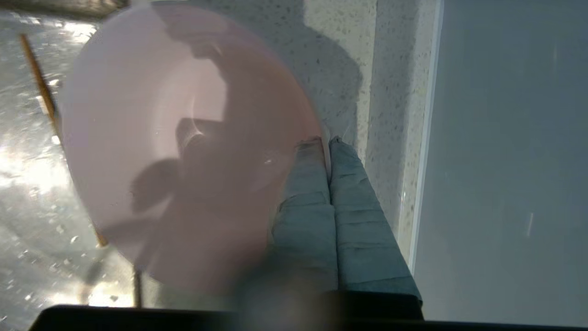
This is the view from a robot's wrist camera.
pixel [50, 90] depth estimate: 32 cm
pixel [21, 232] observed depth: 33 cm
range to pixel [90, 296]: 36 cm
depth to pixel [41, 145]: 32 cm
